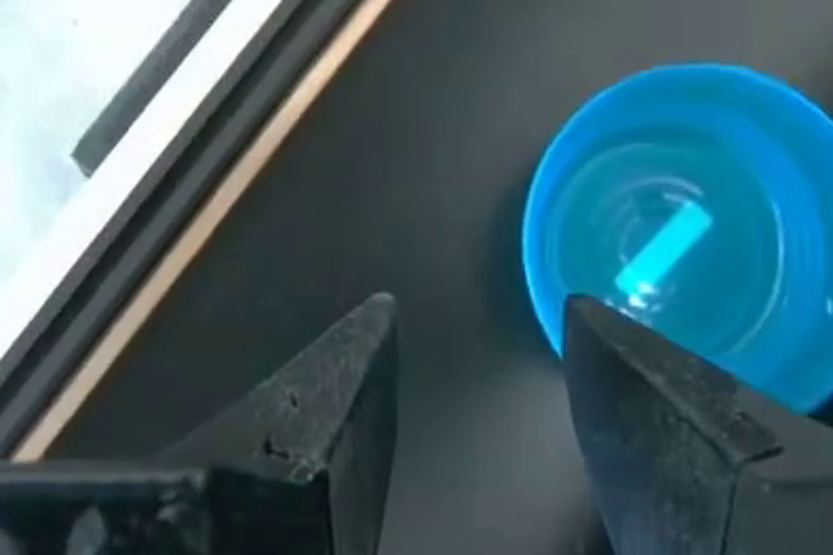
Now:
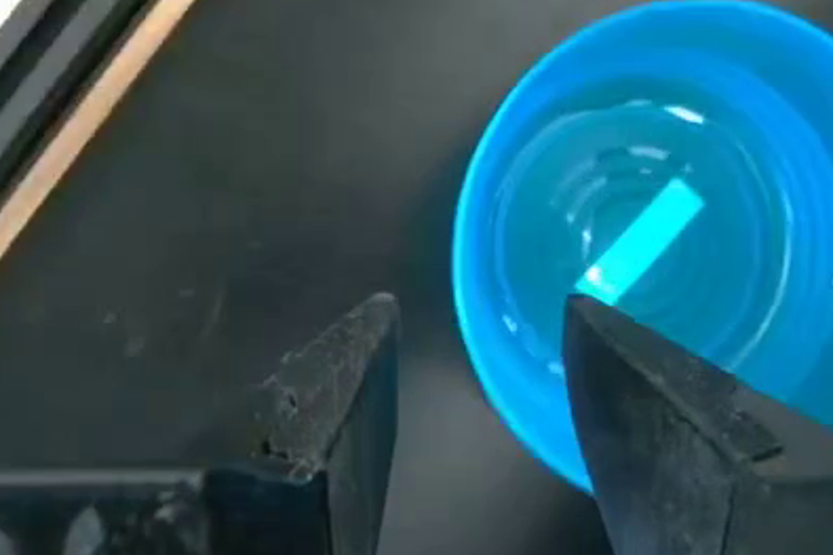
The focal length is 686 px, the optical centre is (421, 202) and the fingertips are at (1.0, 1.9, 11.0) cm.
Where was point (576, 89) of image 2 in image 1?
[608, 133]
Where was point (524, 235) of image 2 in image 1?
[573, 247]
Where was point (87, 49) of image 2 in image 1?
[256, 116]
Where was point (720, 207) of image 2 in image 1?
[726, 224]
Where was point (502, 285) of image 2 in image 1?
[560, 287]
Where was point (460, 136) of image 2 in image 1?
[522, 171]
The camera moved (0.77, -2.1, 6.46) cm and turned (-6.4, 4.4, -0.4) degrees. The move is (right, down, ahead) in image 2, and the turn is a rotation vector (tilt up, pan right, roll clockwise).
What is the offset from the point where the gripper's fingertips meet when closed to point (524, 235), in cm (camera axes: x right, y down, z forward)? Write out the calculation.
In image 1: (573, 247)
Lens distortion: small
With the camera's turn undone = (573, 247) rotated by (6.4, -4.4, 0.4) degrees = (518, 171)
Shift in y = 171 - 235 = -64 px
Pixels from centre = 171 - 202 = -31 px
Depth = (focal length * move down - pixels from centre * move ahead) / shift = (686 * (-2.1) - (-31) * 6.46) / (-64) = (-1440.6 - (-200.26)) / (-64) = -1240.34 / (-64) = 19.4 cm
Right of the camera = (x - centre x) * depth / focal length = (524 - 421) * 19.4 / 686 = 2.9 cm
Down from the camera = (y - centre y) * depth / focal length = (235 - 202) * 19.4 / 686 = 0.9 cm
Offset = (right, down, depth) - fingertips = (2.9, 0.9, 19.4) - (1.0, 1.9, 11.0) = (1.9, -1.0, 8.4) cm
Between the fingers? no
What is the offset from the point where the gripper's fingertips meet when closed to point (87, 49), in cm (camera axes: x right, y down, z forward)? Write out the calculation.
In image 1: (256, 116)
Lens distortion: small
With the camera's turn undone = (256, 116) rotated by (6.4, -4.4, 0.4) degrees = (196, 32)
Shift in x = 196 - 87 = 109 px
Pixels from centre = 196 - 421 = -225 px
Depth = (focal length * move right - pixels from centre * move ahead) / shift = (686 * 0.77 - (-225) * 6.46) / 109 = (528.22 - (-1453.5)) / 109 = 1981.72 / 109 = 18.2 cm
Right of the camera = (x - centre x) * depth / focal length = (87 - 421) * 18.2 / 686 = -8.9 cm
Down from the camera = (y - centre y) * depth / focal length = (49 - 202) * 18.2 / 686 = -4.1 cm
Offset = (right, down, depth) - fingertips = (-8.9, -4.1, 18.2) - (1.0, 1.9, 11.0) = (-9.9, -6.0, 7.2) cm
Between the fingers? no
